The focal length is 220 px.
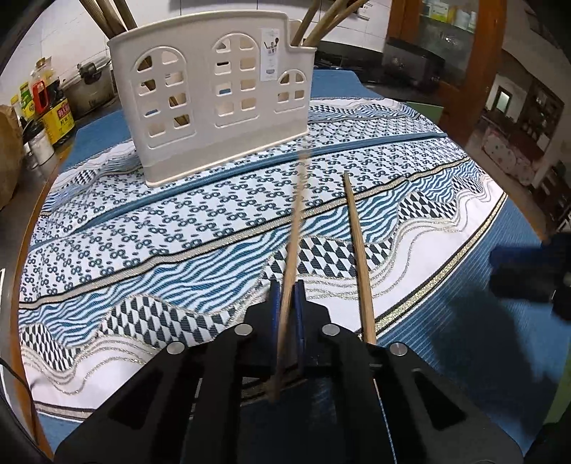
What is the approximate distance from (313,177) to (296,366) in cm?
15.5

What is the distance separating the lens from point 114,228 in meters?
0.144

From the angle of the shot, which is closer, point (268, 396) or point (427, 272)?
point (268, 396)

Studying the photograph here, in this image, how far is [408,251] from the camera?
6.10 inches

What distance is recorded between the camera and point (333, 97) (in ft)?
1.175

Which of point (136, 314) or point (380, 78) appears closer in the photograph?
point (136, 314)

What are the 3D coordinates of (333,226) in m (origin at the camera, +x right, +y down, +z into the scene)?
(0.035, -0.003, 0.165)

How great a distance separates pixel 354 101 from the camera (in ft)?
1.170

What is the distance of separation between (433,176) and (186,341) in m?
0.300

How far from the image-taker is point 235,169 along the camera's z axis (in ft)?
0.631

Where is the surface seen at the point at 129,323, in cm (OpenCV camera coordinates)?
(-10.2, 6.0, 10.5)

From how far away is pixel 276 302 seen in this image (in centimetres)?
10.1

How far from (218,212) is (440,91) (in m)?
1.286

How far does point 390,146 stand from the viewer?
251mm

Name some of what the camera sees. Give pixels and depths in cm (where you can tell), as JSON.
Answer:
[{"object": "cream utensil holder", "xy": [210, 96], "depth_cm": 14.7}, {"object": "pot", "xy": [92, 82]}, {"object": "patterned tablecloth", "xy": [142, 232], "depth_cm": 14.6}, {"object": "wooden chopstick", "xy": [294, 242], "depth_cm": 15.2}]

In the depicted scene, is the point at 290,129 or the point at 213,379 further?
the point at 290,129

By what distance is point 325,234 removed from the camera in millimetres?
161

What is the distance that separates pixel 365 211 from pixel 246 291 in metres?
0.116
